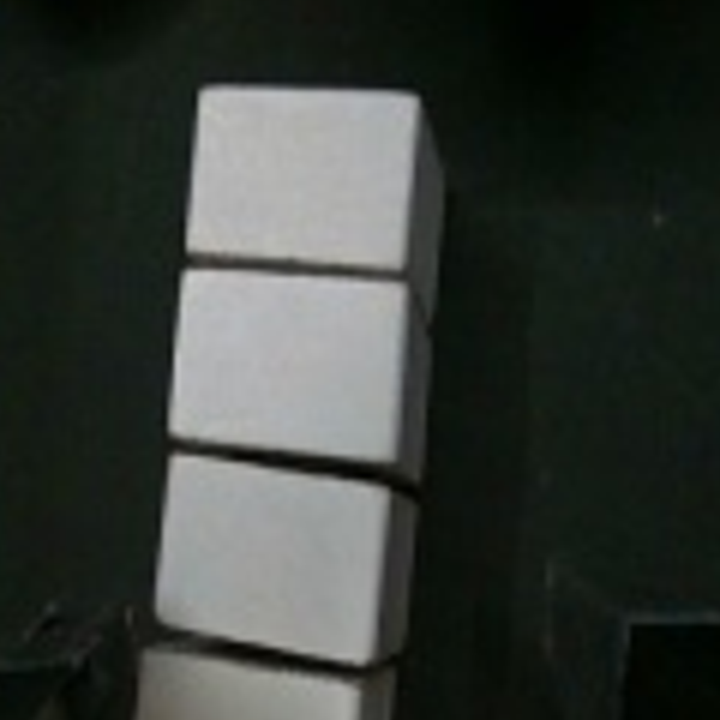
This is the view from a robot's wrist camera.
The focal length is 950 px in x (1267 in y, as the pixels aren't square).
how about pixel (579, 69), is it farther than 20in from the camera
no

Does pixel (423, 585) appear closer to the camera than pixel (255, 693) in this picture?
no

Determine whether pixel (315, 363) or pixel (39, 291) is closer to the camera.
pixel (315, 363)

